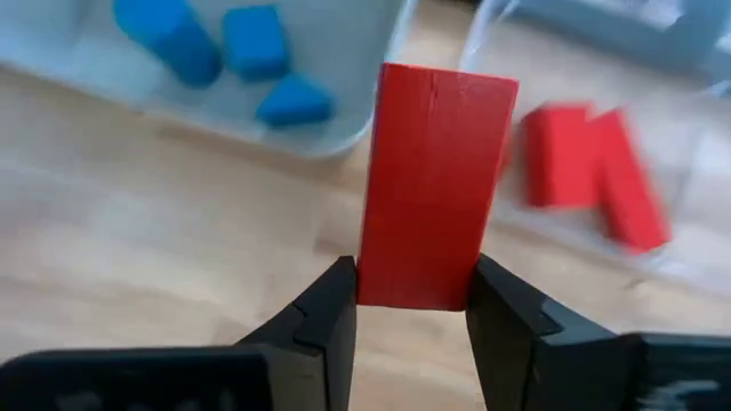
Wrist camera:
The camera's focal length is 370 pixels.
In this image, the depth of the surface at [705, 38] is roughly 25 cm.
The direct distance between the surface at [296, 137] and the surface at [705, 38] works out to 29 cm.
Between the surface at [460, 199] and the surface at [343, 38], the more distant from the lens is the surface at [343, 38].
